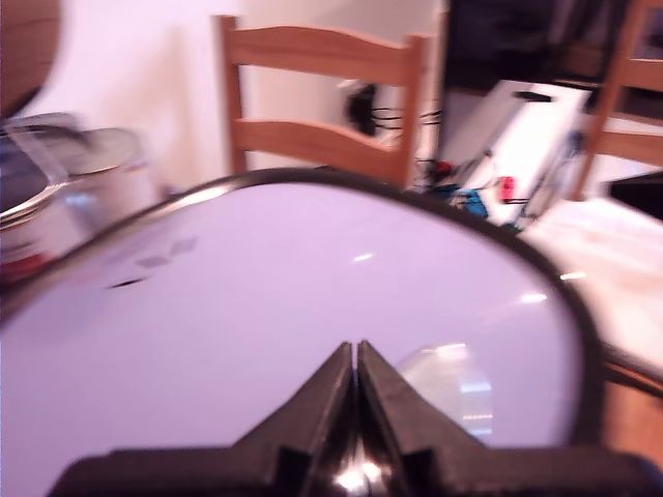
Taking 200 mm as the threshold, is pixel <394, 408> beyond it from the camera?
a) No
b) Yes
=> a
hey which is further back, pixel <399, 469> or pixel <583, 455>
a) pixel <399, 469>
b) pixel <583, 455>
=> a
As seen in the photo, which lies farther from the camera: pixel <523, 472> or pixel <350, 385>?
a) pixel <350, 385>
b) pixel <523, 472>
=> a
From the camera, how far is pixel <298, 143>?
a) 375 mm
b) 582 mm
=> b
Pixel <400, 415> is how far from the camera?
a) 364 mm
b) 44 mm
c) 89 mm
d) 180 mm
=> c
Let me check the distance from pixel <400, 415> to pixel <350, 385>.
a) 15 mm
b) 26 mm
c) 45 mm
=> b
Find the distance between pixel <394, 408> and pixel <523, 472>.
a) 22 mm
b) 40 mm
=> b
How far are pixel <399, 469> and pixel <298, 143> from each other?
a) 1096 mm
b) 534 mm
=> b
